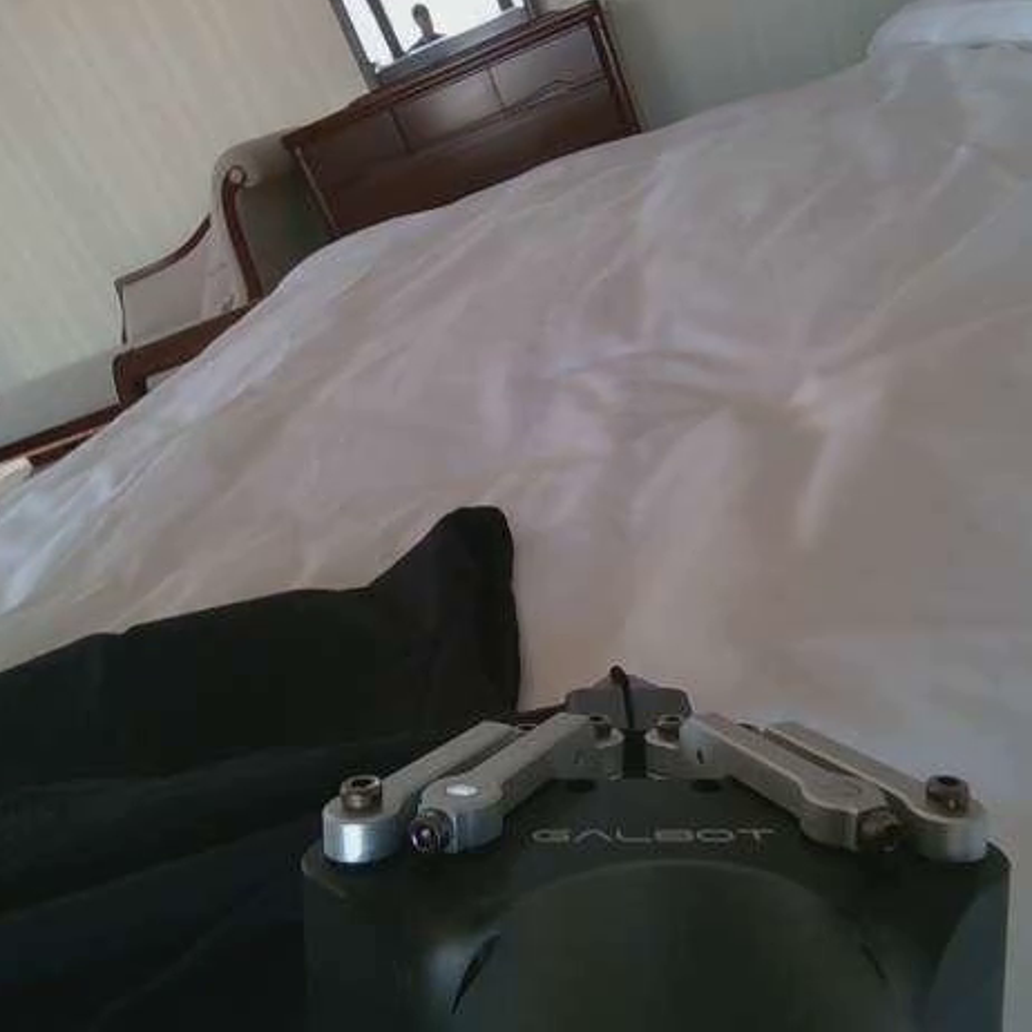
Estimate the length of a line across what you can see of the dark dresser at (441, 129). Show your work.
Physical size ≈ 113.4 cm
Edge pixels: (306, 180), (618, 63)
Size in pixels = √((618 − 306)² + (180 − 63)²) = 333 px
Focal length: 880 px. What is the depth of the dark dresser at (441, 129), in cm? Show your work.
Depth = focal length × physical size / size in pixels = 880 × 113.4 / 333 = 299.7 cm
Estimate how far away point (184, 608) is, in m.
0.455
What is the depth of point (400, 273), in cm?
103.8
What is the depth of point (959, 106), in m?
0.747
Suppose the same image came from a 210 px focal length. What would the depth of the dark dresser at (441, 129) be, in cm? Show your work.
Depth = focal length × physical size / size in pixels = 210 × 113.4 / 333 = 71.5 cm
